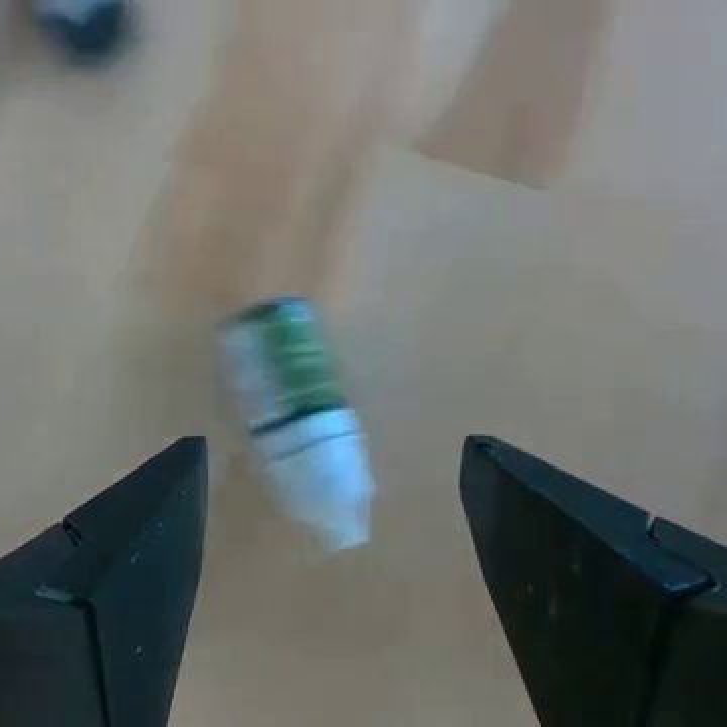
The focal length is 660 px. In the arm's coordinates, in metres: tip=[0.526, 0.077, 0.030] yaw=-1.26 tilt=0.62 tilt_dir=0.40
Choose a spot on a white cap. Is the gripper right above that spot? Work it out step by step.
White cap: at (322, 477)
Going straight down, the gripper lands at: (348, 482)
Offset right in the image ≈ -0.005 m
Offset up in the image ≈ 0.001 m
Image right, in the arm's axes = (cos(yaw), sin(yaw)) = (cos(-1.26), sin(-1.26)) = (0.306, -0.952)
Image up, in the arm's axes = (-sin(yaw), cos(yaw)) = (0.952, 0.306)
Move = offset right × image right + offset up × image up = -0.005 × (0.306, -0.952) + 0.001 × (0.952, 0.306) = (-0.001, 0.005) m
Target = tip + move = (0.526, 0.077) + (-0.001, 0.005) = (0.525, 0.082) m
Length of the move = √((-0.001)² + 0.005²) = 0.005 m
Lined up (within 0.02 m)? 0.005 < 0.02, so yes
